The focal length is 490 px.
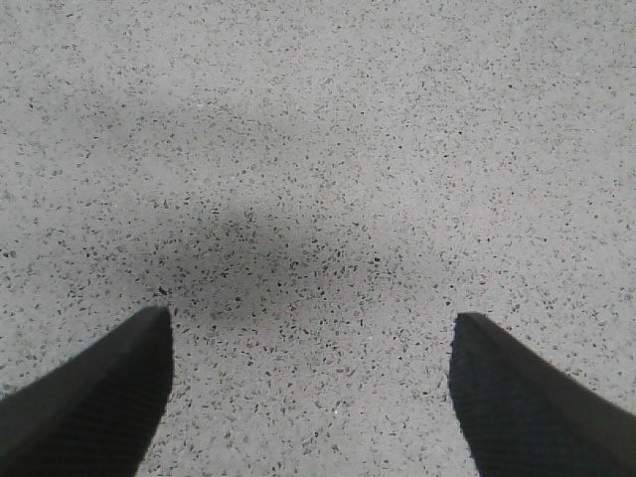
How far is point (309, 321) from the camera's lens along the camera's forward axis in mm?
265

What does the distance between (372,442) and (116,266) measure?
16.3cm

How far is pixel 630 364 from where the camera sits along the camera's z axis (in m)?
0.27

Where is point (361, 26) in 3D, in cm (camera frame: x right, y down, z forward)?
(3.2, -13.7, 33.5)

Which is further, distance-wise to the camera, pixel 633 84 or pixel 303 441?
pixel 633 84

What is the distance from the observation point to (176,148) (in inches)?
11.58

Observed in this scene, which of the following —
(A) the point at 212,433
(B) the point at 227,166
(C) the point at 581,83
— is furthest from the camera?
(C) the point at 581,83

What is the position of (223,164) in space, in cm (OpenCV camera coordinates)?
(-5.5, -3.7, 29.3)

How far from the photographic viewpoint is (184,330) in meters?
0.26

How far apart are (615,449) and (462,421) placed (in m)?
0.05

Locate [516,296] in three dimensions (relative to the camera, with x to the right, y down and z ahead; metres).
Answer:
(0.114, 0.039, 0.278)

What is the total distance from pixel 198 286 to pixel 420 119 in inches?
6.78

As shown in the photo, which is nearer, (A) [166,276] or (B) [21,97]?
(A) [166,276]

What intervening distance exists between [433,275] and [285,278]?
8.4cm

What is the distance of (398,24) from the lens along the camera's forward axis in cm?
33.9

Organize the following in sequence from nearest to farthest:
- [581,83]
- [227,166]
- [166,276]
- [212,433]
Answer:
[212,433] < [166,276] < [227,166] < [581,83]

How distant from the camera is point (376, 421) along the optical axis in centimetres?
25.1

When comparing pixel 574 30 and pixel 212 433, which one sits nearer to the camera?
pixel 212 433

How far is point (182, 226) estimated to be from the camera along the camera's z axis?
278mm

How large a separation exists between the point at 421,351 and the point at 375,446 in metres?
0.05

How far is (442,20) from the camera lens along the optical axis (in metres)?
0.34

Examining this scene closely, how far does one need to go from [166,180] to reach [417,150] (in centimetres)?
15.4

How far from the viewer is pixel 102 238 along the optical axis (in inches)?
10.73
